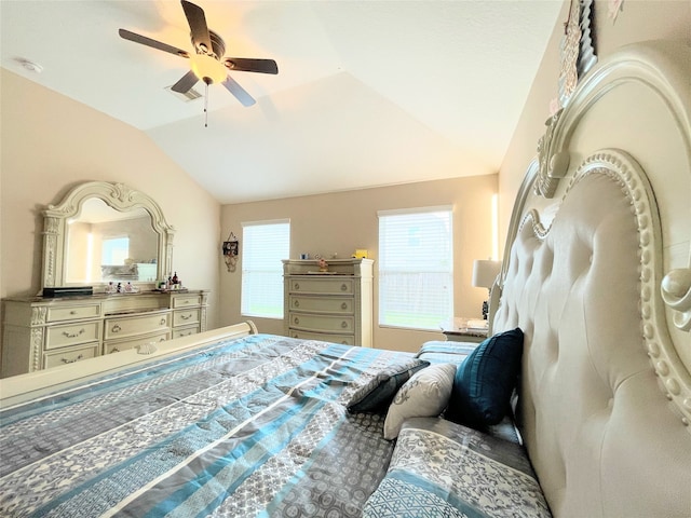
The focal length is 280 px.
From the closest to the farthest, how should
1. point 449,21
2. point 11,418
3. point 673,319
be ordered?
point 673,319, point 11,418, point 449,21

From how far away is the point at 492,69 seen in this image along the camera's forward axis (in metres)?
1.67

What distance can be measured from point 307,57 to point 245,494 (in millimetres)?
2816

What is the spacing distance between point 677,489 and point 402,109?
2.94m

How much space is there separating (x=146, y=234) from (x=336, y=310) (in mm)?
2703

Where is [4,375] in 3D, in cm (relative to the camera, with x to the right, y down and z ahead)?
(-313, 107, 259)

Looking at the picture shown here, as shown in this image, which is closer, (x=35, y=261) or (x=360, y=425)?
(x=360, y=425)

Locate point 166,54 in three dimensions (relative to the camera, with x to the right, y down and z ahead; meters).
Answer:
(-1.51, -1.73, 2.38)

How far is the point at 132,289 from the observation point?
138 inches

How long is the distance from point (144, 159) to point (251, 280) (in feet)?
7.21

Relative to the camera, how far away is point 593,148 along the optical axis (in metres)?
0.80

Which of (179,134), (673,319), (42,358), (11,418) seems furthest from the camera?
(179,134)

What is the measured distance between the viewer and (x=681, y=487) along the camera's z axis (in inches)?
14.0

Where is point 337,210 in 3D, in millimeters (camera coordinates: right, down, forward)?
(-115, -685, 4012)

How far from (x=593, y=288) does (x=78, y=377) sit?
213 centimetres

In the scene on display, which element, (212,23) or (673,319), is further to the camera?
(212,23)

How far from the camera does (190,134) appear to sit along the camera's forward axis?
11.7ft

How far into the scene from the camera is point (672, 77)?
1.49 ft

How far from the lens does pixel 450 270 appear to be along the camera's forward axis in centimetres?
335

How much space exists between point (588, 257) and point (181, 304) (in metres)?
4.18

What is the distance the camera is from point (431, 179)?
3473 millimetres

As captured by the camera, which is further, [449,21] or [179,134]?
[179,134]

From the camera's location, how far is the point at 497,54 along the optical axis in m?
1.56
